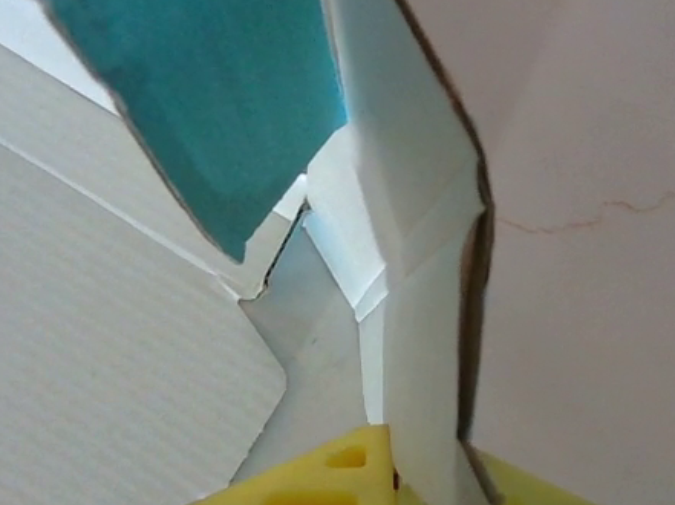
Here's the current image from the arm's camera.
Prompt: Camera distance of the spot at pixel (551, 31)? No need to be exact.
Response: I'd estimate 19 centimetres.

Prompt: Seen from the camera, which is farther off, the spot at pixel (490, 65) or the spot at pixel (138, 484)?
Response: My answer is the spot at pixel (490, 65).

Prompt: The spot at pixel (348, 296) to the spot at pixel (616, 224), how far? No need to be exact.
Response: Best guess: 8 centimetres.

Prompt: Depth estimate for the spot at pixel (123, 412), please. No need to be exact.
Response: Approximately 16 centimetres.

Prompt: Quick one: depth of the spot at pixel (616, 224)? No need to be exact.
Response: Depth: 18 centimetres.

Prompt: Please tell me the depth of the spot at pixel (348, 296) as seen from the camera. No need to be exact.
Response: 17 centimetres from the camera.

Prompt: How far from the camera would you say the spot at pixel (570, 29) is? No need to be exact.
Response: Looks like 19 centimetres.

Prompt: Determine the distance from the spot at pixel (490, 65) to the spot at pixel (123, 412). No need to be exact.
Response: They're about 15 centimetres apart.

